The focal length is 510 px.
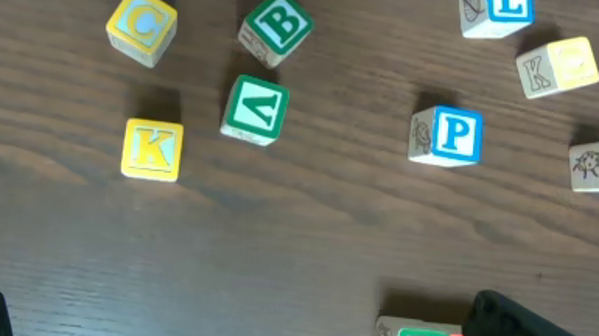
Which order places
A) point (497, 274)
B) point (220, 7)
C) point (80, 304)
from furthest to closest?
point (497, 274)
point (220, 7)
point (80, 304)

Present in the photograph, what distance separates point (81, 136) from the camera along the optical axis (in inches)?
10.99

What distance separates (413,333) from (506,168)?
0.128 meters

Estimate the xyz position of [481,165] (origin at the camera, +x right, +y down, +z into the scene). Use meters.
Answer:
(0.115, -0.002, 0.343)

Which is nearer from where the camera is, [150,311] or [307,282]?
[150,311]

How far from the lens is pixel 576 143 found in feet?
1.189

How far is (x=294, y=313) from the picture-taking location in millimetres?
305

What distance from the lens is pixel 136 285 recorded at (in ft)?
0.925

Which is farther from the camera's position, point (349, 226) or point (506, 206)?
point (506, 206)

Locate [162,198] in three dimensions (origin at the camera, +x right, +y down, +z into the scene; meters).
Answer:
(-0.080, 0.018, 0.289)

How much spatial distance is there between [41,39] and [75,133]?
0.059 metres

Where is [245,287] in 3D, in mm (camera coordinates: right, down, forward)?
(-33, 70, 298)

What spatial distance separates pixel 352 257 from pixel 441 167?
0.082 m

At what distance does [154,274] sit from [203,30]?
0.149 metres

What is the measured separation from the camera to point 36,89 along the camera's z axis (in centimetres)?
27.4

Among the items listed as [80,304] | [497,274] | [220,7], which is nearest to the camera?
[80,304]

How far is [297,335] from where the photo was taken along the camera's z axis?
0.999ft

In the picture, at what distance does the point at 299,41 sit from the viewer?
0.292 metres

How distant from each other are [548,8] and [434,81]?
0.103 m

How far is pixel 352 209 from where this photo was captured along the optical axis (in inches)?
12.54

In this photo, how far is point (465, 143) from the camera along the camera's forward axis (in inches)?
12.11

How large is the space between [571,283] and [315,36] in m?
0.230

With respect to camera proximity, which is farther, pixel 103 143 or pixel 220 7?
pixel 220 7
